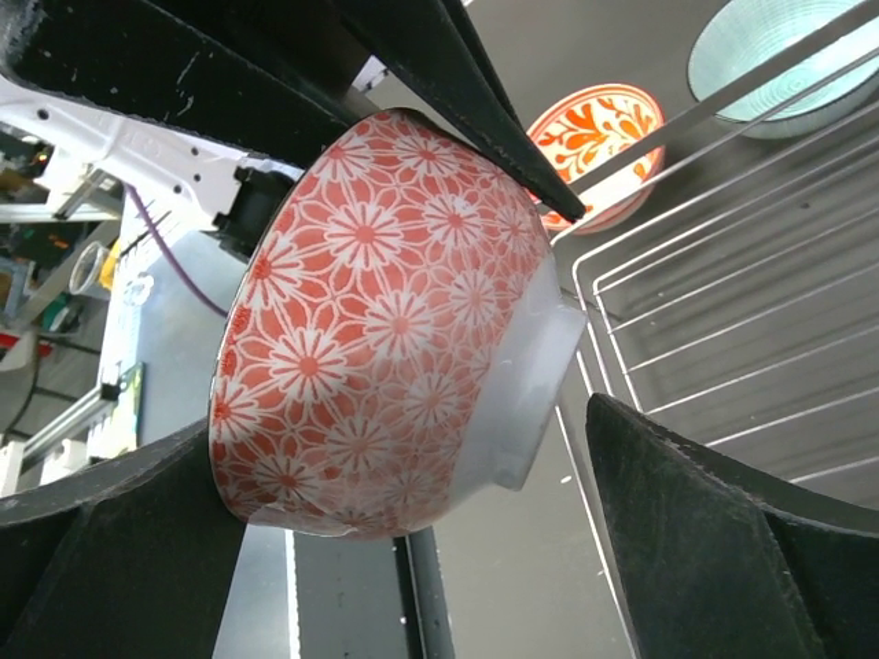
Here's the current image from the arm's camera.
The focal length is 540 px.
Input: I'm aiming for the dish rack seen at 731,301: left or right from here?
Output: Right
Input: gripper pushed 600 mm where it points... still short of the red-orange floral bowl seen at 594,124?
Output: No
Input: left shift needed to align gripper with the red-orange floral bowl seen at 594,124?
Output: No
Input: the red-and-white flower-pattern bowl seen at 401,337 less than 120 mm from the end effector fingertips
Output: Yes
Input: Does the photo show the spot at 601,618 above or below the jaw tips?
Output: Below
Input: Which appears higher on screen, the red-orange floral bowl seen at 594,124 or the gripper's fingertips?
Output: The red-orange floral bowl seen at 594,124
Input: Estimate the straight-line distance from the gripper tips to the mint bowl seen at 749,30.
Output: 367 mm
